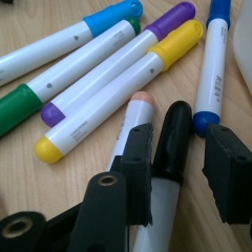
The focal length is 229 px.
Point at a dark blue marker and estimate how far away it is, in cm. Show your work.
Pixel: (212, 67)
Edges: (201, 67), (223, 69)
Apparent size = √((223 − 201)² + (69 − 67)²) = 22 px
Actual size ≈ 1.4 cm
Distance = focal length × actual size / apparent size = 229 × 1.4 / 22 = 14.6 cm
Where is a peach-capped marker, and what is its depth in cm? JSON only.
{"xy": [137, 105], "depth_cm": 12.5}
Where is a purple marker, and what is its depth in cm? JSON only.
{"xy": [116, 60], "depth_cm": 14.2}
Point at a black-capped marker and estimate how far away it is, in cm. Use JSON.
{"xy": [171, 141], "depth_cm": 9.5}
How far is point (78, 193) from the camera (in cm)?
11.6
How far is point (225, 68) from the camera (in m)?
0.158
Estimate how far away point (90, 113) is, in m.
0.124
